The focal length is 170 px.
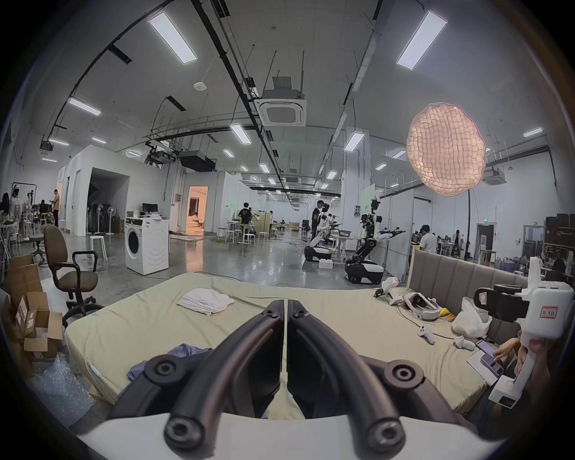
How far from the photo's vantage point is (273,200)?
8.105 m

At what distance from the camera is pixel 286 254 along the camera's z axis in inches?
204.27

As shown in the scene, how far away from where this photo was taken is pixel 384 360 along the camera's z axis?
45.8cm

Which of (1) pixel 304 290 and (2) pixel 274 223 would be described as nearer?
(1) pixel 304 290

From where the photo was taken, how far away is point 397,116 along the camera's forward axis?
4.439 metres

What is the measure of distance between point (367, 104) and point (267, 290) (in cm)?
639.1

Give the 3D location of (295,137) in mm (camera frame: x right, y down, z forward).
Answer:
(358, -4457, 7281)

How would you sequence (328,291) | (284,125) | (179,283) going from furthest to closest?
(284,125) → (328,291) → (179,283)

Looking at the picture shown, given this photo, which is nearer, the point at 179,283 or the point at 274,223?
the point at 179,283

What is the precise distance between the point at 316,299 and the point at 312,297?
2.9 cm

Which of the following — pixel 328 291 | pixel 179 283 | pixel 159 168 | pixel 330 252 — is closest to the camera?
pixel 179 283

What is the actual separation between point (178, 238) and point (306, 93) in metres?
6.977

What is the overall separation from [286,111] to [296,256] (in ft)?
12.580

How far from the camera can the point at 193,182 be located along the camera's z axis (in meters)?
7.097

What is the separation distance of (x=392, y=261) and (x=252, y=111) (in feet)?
16.472

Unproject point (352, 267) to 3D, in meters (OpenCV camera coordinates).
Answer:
(1.136, 0.657, 2.828)

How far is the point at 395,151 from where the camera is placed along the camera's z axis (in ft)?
22.227

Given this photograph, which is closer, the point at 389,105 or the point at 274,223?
the point at 389,105

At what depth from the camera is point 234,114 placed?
5.474 m

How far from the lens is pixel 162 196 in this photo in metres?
6.585

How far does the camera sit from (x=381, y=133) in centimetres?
575.9

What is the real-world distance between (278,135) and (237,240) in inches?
207.92

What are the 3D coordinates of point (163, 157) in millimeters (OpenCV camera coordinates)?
(-5377, -3190, 5640)
